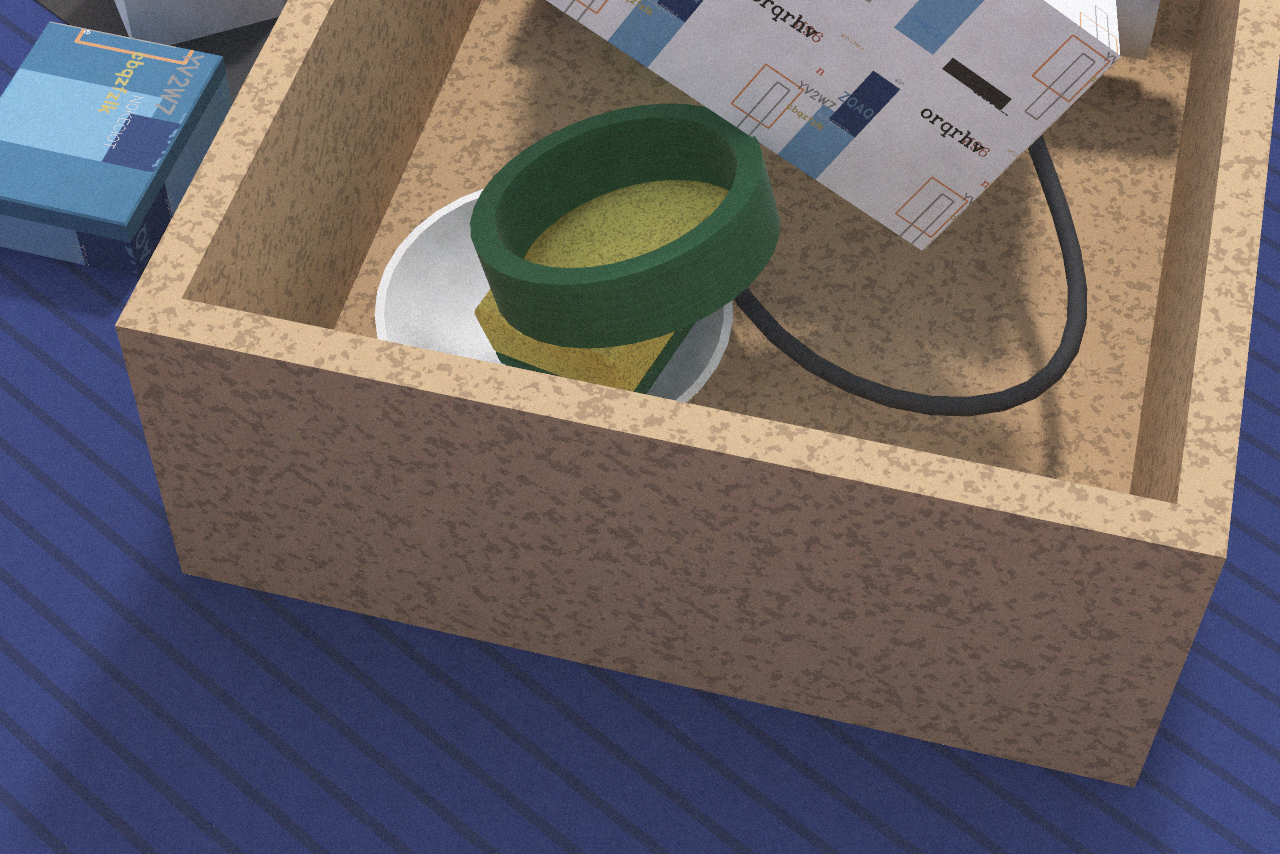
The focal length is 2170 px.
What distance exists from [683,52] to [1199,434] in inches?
7.43

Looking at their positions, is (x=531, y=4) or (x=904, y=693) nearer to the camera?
(x=904, y=693)

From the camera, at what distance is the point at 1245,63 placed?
0.661 meters

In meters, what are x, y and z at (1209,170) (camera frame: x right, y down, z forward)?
(0.174, -0.078, 0.662)

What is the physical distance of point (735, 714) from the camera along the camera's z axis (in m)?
0.657

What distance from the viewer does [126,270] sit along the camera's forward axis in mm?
759

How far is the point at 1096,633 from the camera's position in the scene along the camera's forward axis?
1.927ft

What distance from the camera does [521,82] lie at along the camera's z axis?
0.820 metres

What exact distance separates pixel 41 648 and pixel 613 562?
0.186m

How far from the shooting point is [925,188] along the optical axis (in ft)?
2.173

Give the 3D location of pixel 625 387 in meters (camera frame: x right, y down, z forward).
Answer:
(-0.005, -0.012, 0.676)

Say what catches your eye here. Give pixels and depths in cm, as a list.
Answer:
- box [103,144]: 76.3 cm

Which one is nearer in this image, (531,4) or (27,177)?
(27,177)

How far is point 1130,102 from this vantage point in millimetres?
818

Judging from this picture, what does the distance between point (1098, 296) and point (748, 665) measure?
20.7cm

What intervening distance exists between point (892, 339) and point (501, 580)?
18.0cm

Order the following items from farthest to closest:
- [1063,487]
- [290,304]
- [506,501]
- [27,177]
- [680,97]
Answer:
[680,97] → [27,177] → [290,304] → [506,501] → [1063,487]

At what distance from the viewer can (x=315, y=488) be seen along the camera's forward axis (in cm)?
62.8
